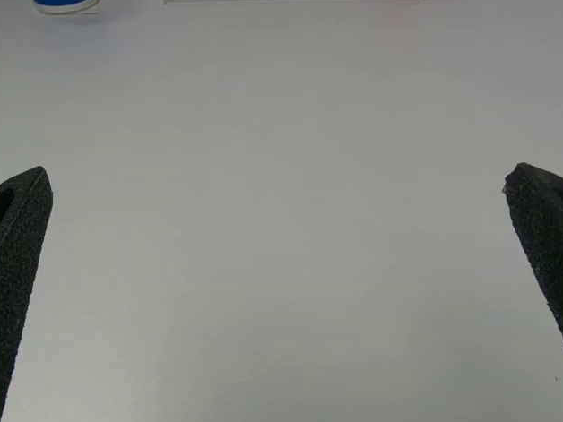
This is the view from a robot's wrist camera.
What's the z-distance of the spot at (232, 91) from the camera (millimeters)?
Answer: 399
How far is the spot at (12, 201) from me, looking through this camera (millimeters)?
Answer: 105
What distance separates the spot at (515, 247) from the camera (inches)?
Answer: 11.5
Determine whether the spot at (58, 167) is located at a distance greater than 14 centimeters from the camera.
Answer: Yes.
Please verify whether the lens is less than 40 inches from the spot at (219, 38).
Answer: Yes.
